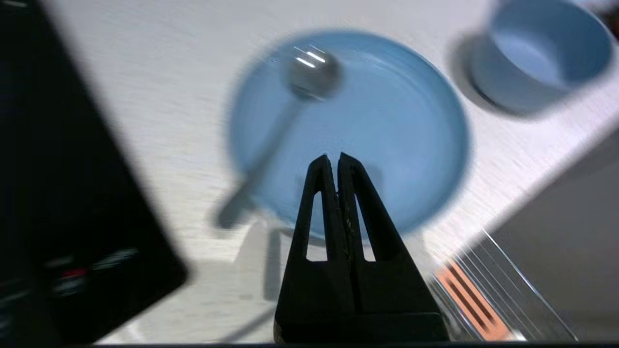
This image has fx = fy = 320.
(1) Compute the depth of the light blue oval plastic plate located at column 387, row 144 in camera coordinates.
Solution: Roughly 26.0cm from the viewpoint.
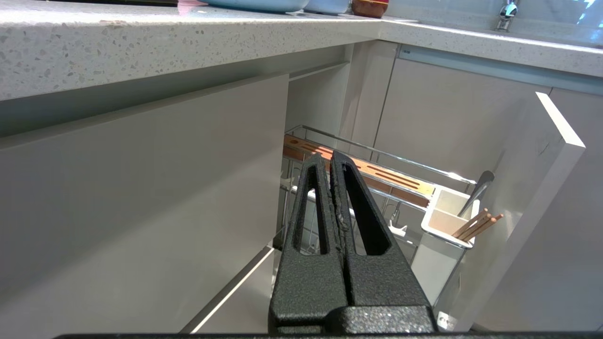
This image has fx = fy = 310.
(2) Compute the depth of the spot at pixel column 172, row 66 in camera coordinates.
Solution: Roughly 24.8cm from the viewpoint.
